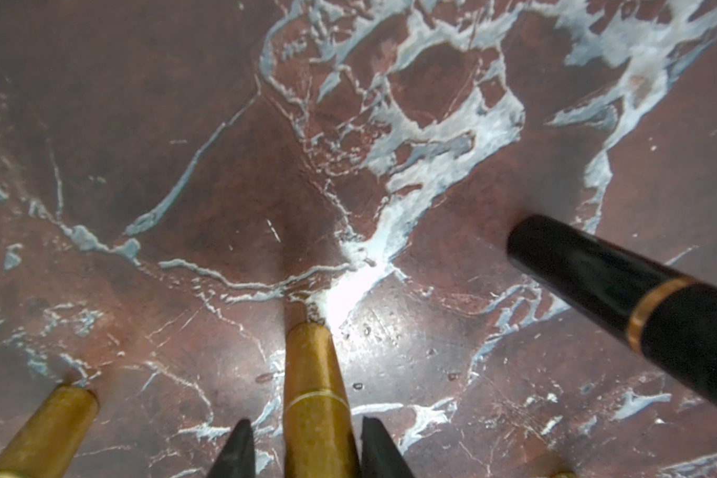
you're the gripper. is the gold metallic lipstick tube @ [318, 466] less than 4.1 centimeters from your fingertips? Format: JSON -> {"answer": true}
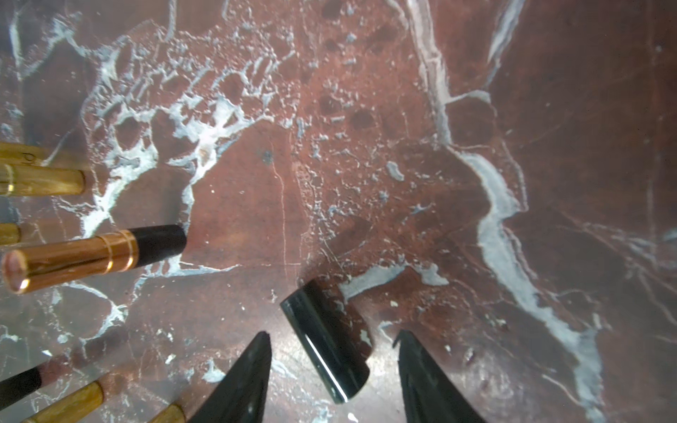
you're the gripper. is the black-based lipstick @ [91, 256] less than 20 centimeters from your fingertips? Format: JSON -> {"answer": true}
